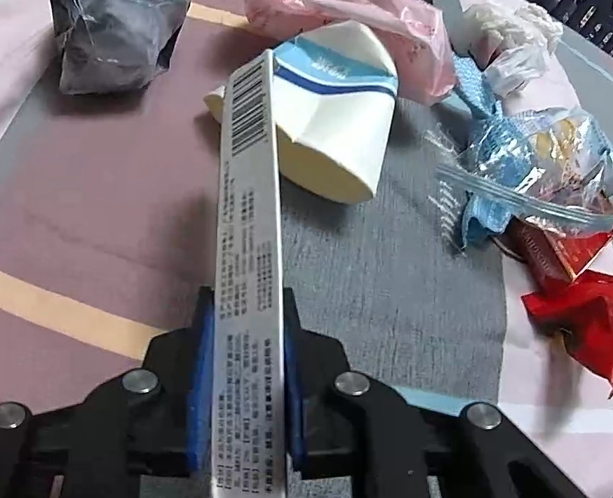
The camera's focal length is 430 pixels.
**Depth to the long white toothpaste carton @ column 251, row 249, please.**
Maybe 0.107 metres.

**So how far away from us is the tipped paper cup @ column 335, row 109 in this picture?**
Approximately 0.192 metres.

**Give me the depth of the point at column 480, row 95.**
Somewhere near 0.244 metres.

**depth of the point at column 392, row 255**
Around 0.208 metres.

